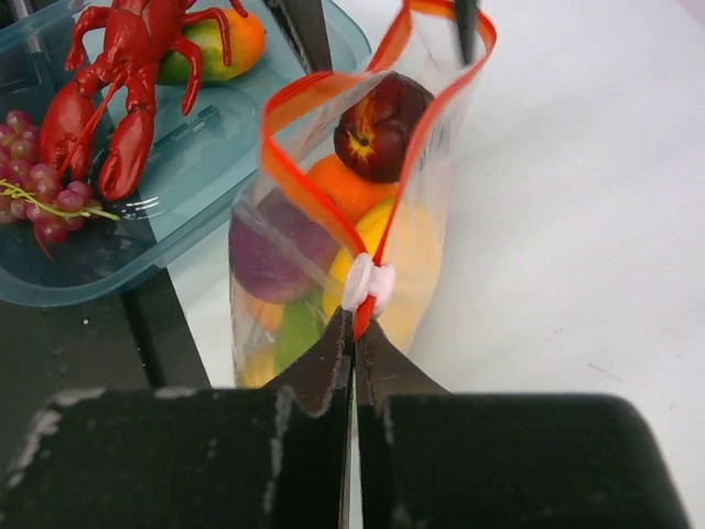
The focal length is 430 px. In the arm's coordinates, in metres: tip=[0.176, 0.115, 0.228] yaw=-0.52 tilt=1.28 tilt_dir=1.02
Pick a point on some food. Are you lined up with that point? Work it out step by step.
Food: pixel (248, 38)
Where the gripper would land if it went straight down: (327, 388)
Error right in the picture ≈ -0.087 m
Error up in the picture ≈ 0.320 m
Picture right, in the arm's axes = (cos(yaw), sin(yaw)) = (cos(-0.52), sin(-0.52)) = (0.868, -0.497)
Picture up, in the arm's axes = (-sin(yaw), cos(yaw)) = (0.497, 0.868)
Move = error right * picture right + error up * picture up = -0.087 * (0.868, -0.497) + 0.320 * (0.497, 0.868) = (0.084, 0.321) m
Goal = tip + move = (0.176, 0.115) + (0.084, 0.321) = (0.260, 0.436) m
Length of the move = sqrt(0.084^2 + 0.321^2) = 0.332 m
Lined up (within 0.02 m)? 0.332 >= 0.02, so no
